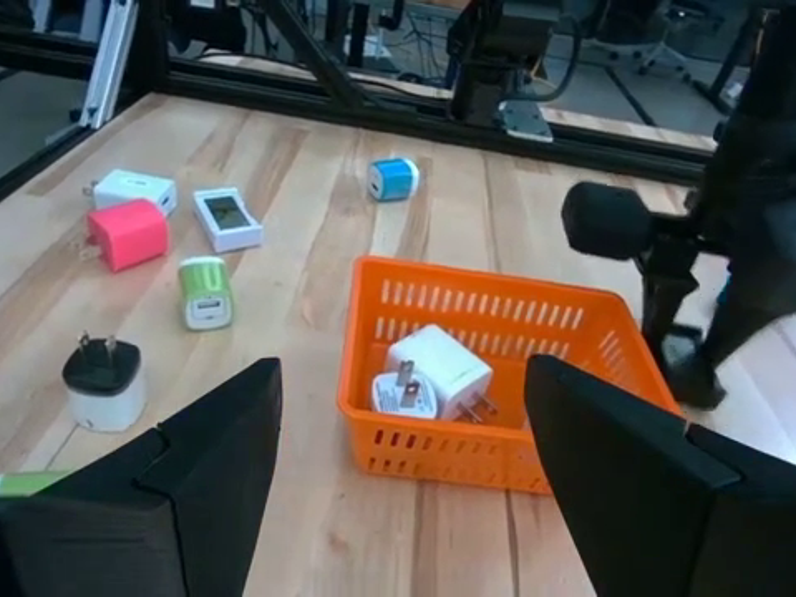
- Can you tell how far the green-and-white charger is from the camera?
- About 0.319 metres
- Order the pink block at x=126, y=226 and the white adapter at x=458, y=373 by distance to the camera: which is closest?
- The white adapter
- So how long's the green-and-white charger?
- About 0.043 metres
